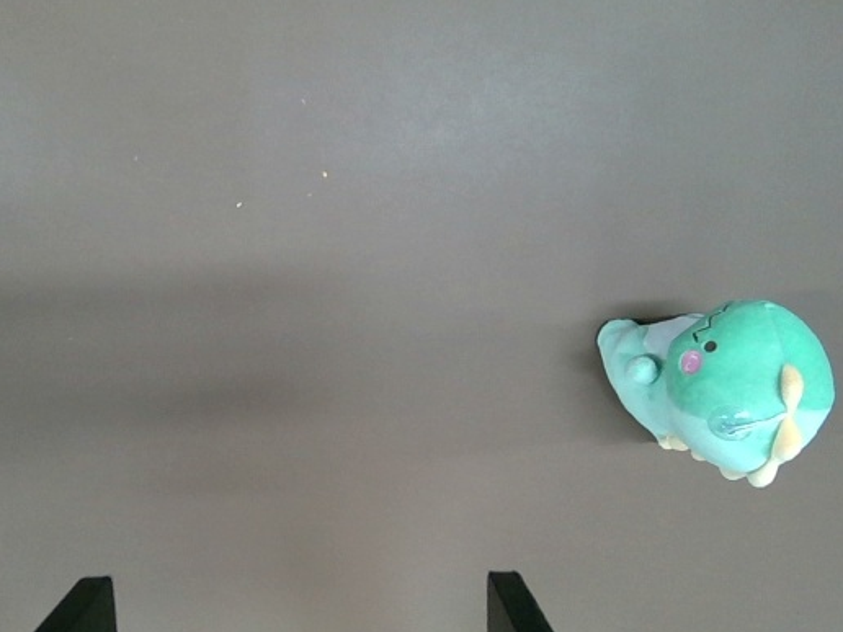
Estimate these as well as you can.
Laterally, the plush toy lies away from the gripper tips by 27.7 cm to the right.
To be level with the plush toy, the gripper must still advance 27.4 cm.
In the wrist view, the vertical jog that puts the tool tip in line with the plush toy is 0.7 cm up.
